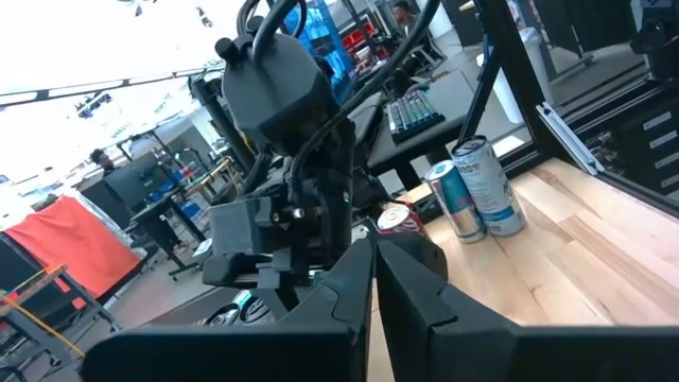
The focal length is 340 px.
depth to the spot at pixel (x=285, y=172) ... 0.240 m
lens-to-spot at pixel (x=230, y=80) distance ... 0.214 m
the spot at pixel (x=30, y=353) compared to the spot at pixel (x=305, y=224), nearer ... the spot at pixel (x=305, y=224)
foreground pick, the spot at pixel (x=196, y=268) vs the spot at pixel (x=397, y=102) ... the spot at pixel (x=397, y=102)
